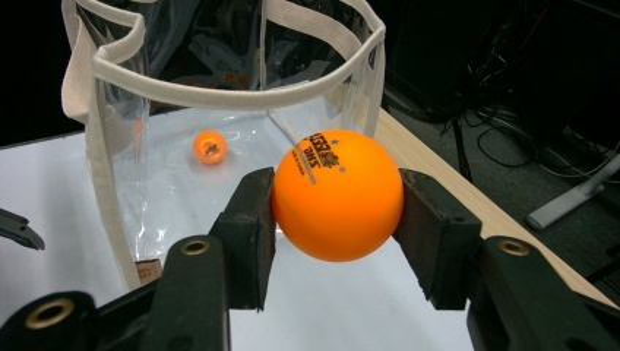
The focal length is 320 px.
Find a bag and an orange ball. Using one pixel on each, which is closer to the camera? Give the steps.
Bag: at (256, 69), depth: about 42.6 cm
Orange ball: at (209, 144), depth: about 38.1 cm
Depths: 38.1 < 42.6
Closer to the camera: orange ball
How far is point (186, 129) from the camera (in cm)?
44.2
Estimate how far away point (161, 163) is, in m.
0.396
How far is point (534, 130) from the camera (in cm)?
152.5
